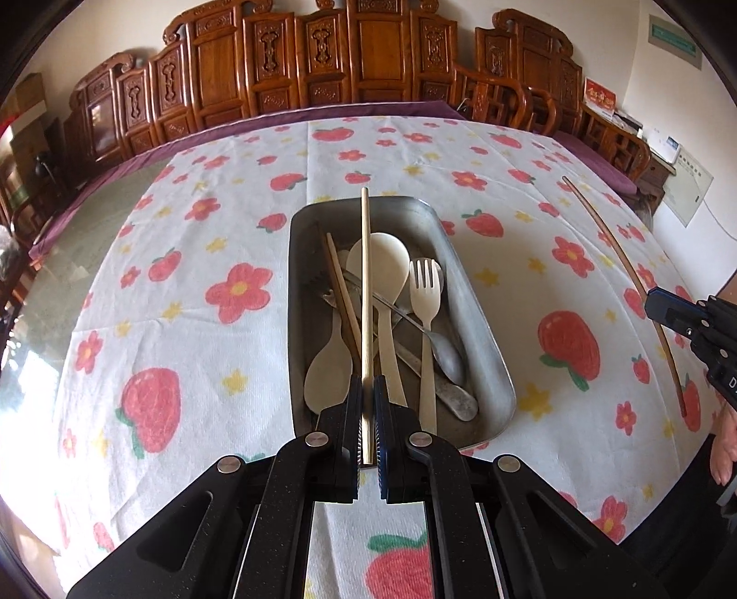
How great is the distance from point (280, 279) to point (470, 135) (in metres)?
0.516

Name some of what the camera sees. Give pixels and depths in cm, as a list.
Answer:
- darker chopstick [343,295]: 21.6 cm
- white cloth [184,322]: 22.7 cm
- grey metal tin [479,322]: 17.3 cm
- light wooden chopstick [365,276]: 16.4 cm
- cream fork [425,295]: 22.5 cm

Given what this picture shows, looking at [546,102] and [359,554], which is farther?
[546,102]

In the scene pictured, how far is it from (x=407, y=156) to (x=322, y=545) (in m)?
0.489

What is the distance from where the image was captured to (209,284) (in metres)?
0.251

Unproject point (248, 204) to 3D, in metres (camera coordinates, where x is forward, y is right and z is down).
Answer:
(0.326, -0.155, -0.141)

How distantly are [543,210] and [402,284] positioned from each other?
0.287 m

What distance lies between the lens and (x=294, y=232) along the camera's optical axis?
21.5 cm

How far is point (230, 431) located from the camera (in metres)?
0.176

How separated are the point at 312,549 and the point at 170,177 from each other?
0.615 metres

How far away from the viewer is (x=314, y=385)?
0.586 ft

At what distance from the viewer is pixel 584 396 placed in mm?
187

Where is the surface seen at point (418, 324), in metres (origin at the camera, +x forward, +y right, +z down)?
(0.223, 0.040, 0.008)

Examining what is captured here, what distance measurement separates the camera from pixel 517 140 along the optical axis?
51.4cm

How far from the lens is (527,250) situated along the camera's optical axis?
284mm

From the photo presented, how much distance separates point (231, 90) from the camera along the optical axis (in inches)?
32.30

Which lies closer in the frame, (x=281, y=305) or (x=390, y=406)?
(x=390, y=406)

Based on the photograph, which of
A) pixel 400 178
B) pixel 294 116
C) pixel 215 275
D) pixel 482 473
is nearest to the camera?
pixel 482 473
